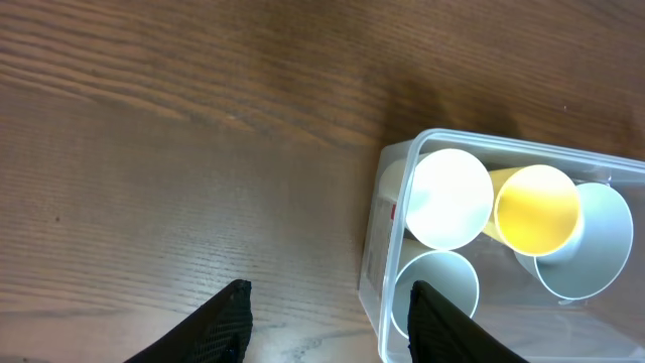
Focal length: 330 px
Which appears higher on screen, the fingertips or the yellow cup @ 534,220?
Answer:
the yellow cup @ 534,220
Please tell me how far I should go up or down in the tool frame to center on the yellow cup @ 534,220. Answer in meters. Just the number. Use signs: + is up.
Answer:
-0.09
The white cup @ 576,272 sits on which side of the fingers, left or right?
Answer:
right
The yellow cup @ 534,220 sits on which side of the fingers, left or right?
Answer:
right
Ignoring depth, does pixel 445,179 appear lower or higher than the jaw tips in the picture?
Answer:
higher
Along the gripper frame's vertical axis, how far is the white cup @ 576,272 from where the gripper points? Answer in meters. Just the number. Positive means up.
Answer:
-0.17
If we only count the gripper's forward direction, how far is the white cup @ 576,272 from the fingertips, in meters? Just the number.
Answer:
0.20
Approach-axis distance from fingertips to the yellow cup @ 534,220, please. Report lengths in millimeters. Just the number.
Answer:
174
